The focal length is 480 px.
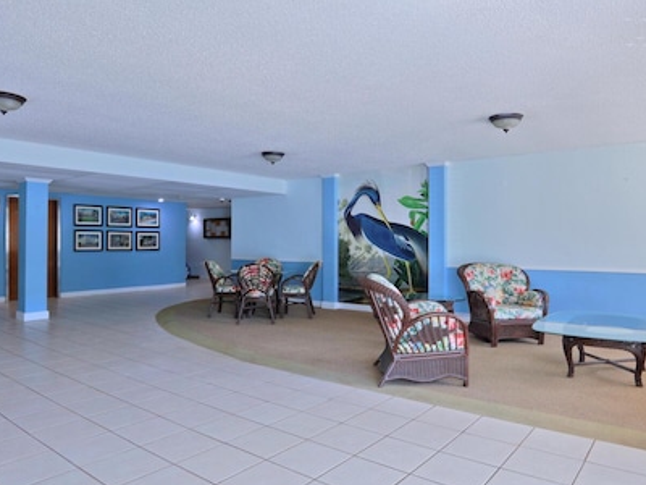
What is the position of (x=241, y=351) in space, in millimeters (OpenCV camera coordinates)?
(-881, 1175, 5212)

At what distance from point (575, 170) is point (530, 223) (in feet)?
2.85

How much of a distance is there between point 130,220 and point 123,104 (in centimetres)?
721

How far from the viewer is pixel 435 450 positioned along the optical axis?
2.80m

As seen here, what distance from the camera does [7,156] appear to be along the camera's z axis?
5.66m

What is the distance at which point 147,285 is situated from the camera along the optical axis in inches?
444

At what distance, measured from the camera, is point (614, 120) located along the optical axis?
15.2 feet

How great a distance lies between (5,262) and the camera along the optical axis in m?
8.96

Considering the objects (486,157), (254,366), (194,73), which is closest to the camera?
(194,73)

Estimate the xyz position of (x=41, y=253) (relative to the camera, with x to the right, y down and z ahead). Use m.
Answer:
(-4.25, 0.16, 7.29)

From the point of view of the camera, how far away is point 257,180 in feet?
29.0

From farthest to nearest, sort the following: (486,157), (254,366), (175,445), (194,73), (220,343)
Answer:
(486,157)
(220,343)
(254,366)
(194,73)
(175,445)

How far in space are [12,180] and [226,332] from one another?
14.0 feet

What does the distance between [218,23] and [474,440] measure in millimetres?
2848

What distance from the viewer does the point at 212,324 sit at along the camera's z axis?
273 inches

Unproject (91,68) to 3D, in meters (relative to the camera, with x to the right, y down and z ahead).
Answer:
(-1.59, -1.20, 3.32)

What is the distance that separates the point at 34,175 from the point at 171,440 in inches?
215

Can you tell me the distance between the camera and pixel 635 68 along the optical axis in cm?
328

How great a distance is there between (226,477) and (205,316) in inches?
211

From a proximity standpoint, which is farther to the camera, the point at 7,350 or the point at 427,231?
the point at 427,231

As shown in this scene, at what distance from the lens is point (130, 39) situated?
9.34ft

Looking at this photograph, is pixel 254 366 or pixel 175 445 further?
pixel 254 366

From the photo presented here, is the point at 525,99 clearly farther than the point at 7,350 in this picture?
No
